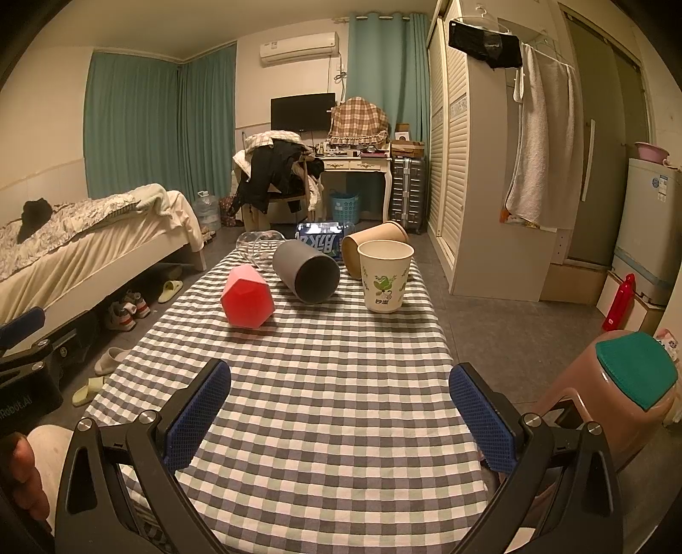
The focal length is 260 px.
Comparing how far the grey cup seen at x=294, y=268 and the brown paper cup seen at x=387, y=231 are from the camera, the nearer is the grey cup.
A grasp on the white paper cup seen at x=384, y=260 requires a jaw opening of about 0.056 m.
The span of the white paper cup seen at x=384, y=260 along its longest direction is 0.099 m.
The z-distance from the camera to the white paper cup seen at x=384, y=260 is 0.298 m.
